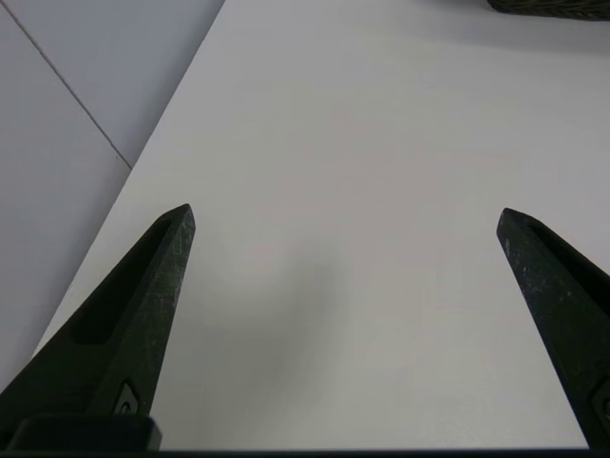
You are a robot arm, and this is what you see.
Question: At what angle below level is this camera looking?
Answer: About 62°.

